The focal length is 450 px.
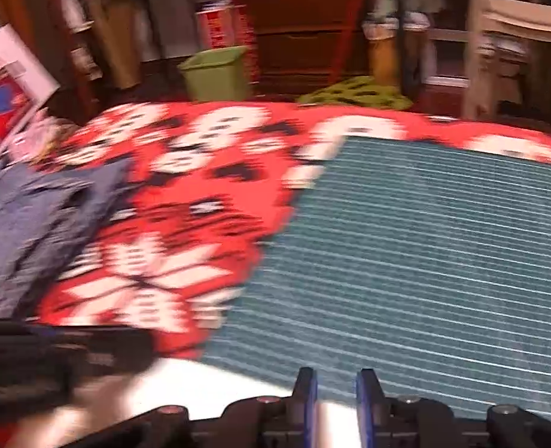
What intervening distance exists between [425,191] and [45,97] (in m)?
1.515

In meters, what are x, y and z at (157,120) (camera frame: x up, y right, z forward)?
(0.112, -0.128, 0.458)

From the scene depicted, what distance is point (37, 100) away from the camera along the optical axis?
1362mm

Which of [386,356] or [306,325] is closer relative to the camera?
[386,356]

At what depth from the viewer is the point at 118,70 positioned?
7.408ft

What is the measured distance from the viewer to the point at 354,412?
0.516 feet

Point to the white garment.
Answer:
(244, 386)

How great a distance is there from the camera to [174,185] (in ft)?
1.107

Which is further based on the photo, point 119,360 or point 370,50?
point 370,50

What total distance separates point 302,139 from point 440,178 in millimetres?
122

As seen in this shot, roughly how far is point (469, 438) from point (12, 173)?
0.406 metres

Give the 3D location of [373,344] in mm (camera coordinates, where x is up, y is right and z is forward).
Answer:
(-53, 43, 190)

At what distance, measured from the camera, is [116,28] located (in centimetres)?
222.7

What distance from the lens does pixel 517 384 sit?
157 millimetres

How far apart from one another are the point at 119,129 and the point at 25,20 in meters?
1.336

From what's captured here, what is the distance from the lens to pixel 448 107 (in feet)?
4.933

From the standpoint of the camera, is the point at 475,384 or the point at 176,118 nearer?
the point at 475,384

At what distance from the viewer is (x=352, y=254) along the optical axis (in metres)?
0.241
